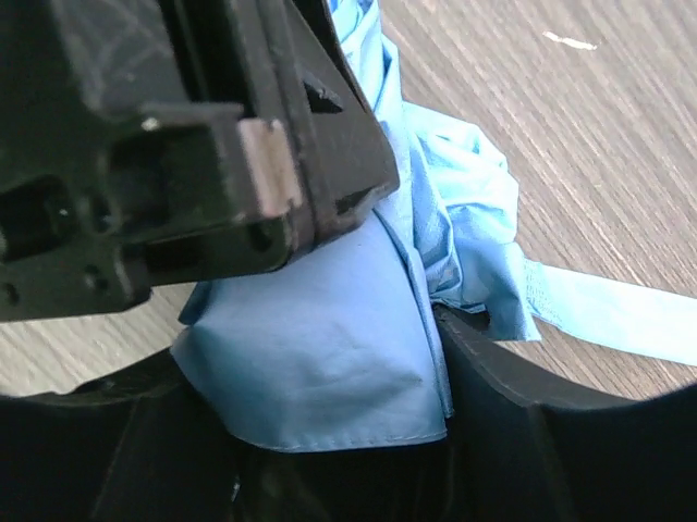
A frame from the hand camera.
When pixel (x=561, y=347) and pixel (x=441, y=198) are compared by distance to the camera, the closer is pixel (x=441, y=198).
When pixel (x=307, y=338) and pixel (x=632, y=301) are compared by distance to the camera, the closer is pixel (x=307, y=338).
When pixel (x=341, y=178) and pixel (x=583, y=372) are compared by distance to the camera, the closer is pixel (x=341, y=178).
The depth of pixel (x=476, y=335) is 111 mm.
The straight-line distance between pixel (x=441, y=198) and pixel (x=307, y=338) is 68 mm.
